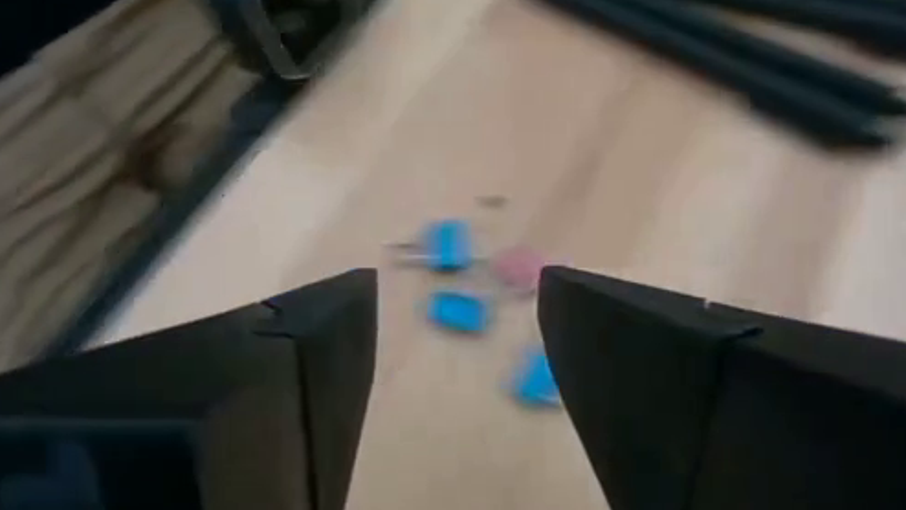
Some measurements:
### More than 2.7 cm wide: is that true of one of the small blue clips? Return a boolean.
False

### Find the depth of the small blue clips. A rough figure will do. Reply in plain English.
Around 19 cm.

